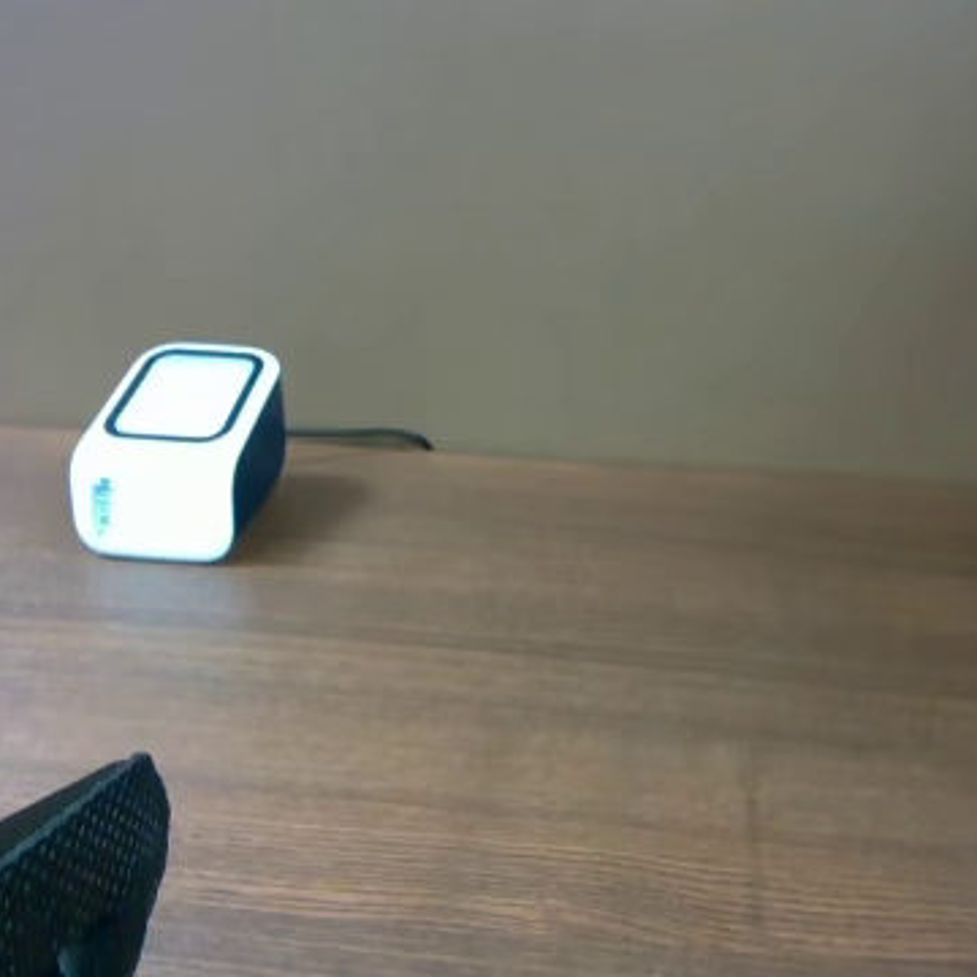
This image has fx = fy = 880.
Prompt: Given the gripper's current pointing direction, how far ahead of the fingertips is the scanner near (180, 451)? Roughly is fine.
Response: 36 centimetres

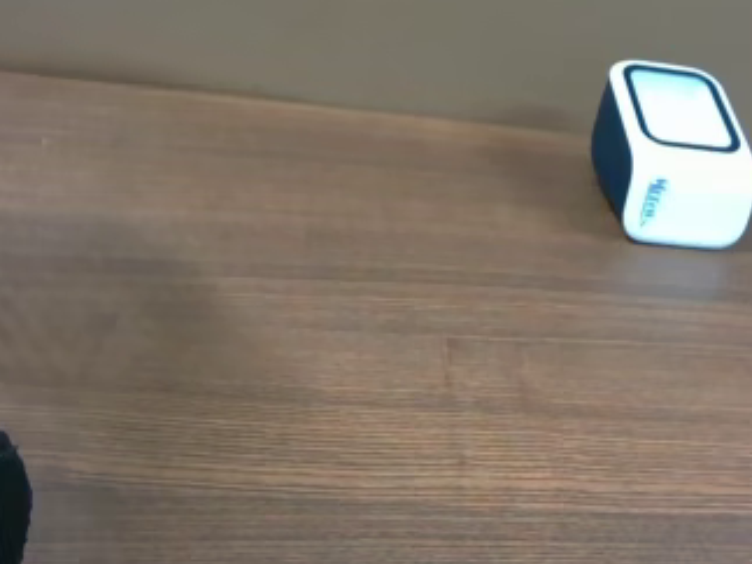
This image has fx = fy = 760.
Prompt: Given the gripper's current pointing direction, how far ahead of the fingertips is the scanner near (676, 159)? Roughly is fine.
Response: 38 centimetres

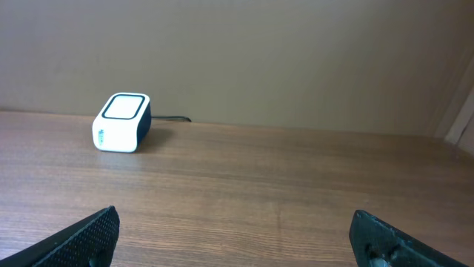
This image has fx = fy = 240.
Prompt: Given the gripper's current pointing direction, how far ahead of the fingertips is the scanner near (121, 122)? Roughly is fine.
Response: 36 centimetres

